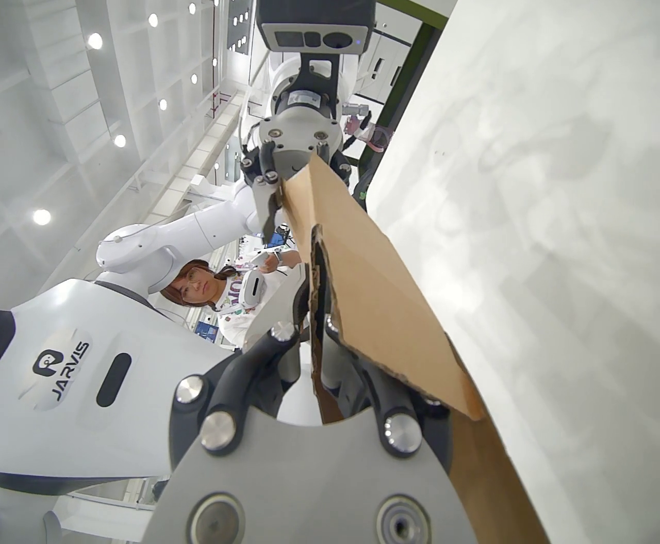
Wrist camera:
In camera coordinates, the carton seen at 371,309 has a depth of 7.9 centimeters.
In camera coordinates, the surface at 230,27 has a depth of 538.0 centimeters.
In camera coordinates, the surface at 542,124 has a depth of 20.6 centimeters.
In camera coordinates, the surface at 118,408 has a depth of 30.2 centimeters.
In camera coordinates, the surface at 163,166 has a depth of 527.2 centimeters.
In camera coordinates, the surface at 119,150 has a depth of 428.2 centimeters.
